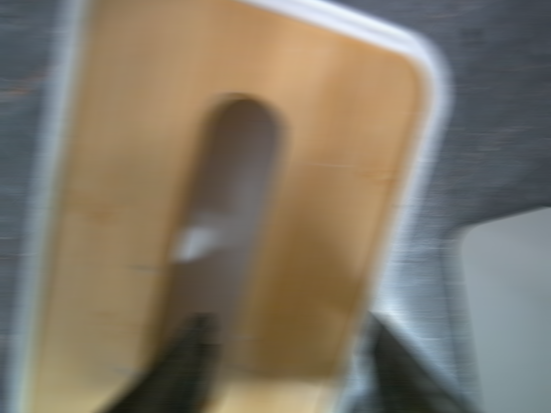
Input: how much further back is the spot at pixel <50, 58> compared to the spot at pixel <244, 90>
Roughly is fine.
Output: 57 mm
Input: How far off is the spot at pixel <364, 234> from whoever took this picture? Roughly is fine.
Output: 79 mm
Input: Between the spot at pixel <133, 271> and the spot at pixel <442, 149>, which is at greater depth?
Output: the spot at pixel <442, 149>
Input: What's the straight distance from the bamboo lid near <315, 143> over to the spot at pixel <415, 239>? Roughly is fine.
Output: 101 mm
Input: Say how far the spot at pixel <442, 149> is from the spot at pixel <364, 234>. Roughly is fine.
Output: 91 mm
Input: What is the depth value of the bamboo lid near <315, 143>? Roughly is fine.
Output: 77 mm
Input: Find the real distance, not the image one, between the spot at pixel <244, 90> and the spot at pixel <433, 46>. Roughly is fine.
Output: 116 mm
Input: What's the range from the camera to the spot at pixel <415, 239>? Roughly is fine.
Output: 136 mm
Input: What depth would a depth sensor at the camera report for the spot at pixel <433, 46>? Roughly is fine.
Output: 120 mm
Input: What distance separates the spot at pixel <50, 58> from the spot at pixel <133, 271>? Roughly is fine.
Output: 134 mm
